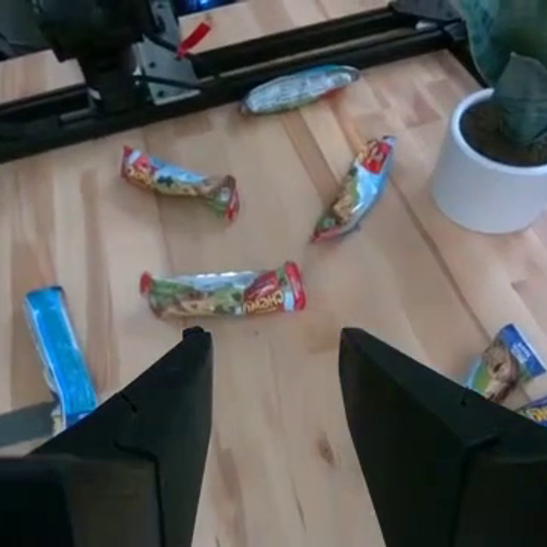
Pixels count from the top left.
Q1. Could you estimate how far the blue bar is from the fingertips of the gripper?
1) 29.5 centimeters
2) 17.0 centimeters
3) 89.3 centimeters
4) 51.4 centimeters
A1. 1

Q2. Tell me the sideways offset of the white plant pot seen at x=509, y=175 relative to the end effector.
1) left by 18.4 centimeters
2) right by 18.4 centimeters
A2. 2

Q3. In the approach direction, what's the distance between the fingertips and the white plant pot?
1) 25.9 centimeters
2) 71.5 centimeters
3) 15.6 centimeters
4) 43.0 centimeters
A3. 1

